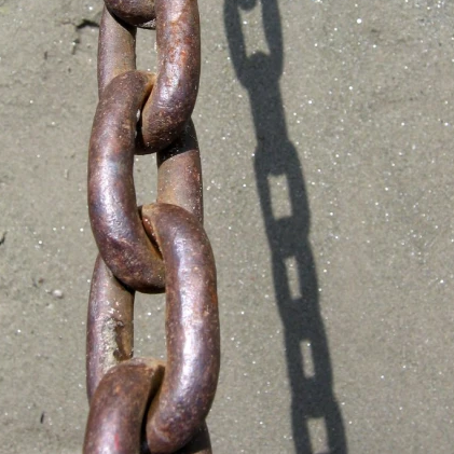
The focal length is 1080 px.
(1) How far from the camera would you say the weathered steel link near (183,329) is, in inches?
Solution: 10.7 in from the camera.
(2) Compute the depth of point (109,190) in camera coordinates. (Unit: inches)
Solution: About 11.5 in.
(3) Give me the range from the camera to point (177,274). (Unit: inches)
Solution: Looks like 11.1 in.
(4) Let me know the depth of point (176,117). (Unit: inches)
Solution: It's roughly 12.1 in from the lens.
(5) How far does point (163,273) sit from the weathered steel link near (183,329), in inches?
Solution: My estimate is 0.9 in.
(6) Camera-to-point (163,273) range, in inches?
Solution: Point (163,273) sits about 11.5 in away.
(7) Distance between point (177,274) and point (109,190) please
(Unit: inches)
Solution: It's about 1.2 in.
